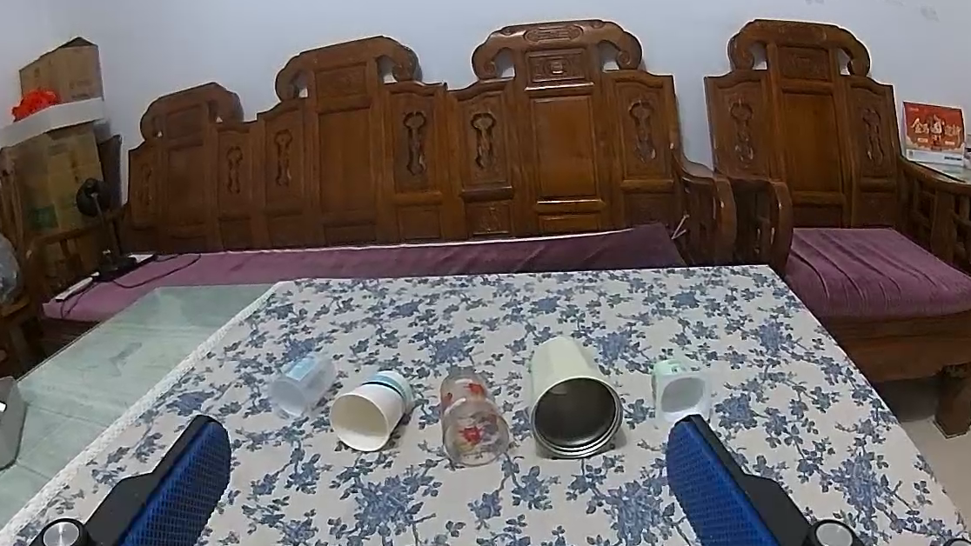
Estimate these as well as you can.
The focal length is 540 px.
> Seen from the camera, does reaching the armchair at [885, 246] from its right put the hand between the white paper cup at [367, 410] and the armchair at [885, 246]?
no
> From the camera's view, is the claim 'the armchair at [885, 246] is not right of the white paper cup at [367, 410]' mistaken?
yes
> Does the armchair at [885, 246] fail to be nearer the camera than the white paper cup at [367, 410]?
yes
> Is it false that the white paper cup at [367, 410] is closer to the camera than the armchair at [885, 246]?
no
